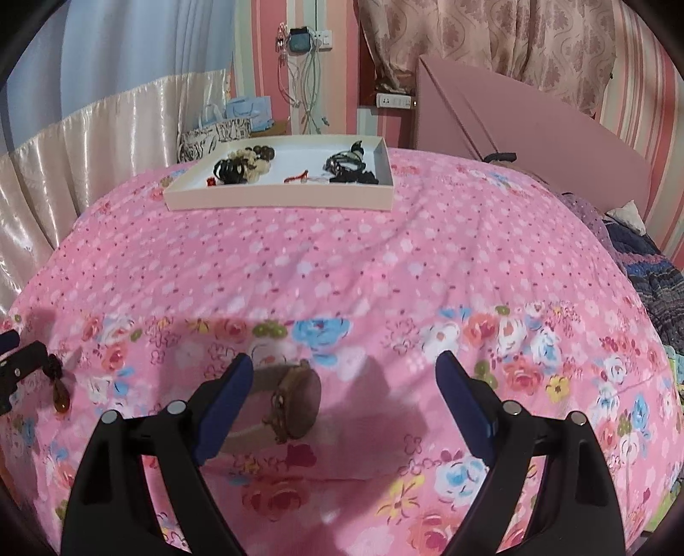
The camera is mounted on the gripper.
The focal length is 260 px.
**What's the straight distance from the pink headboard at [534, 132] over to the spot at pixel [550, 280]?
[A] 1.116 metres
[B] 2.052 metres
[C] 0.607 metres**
A

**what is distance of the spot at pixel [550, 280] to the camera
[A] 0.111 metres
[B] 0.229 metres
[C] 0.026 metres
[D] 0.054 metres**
B

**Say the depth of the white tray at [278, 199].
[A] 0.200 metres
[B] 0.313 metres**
B

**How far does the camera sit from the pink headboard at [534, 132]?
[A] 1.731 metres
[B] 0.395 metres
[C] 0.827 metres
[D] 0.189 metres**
C

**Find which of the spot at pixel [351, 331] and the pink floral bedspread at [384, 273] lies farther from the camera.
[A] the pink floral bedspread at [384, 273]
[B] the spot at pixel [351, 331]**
A

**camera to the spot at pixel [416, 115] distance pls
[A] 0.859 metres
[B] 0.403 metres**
A

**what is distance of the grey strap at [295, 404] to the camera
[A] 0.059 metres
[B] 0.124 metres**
B

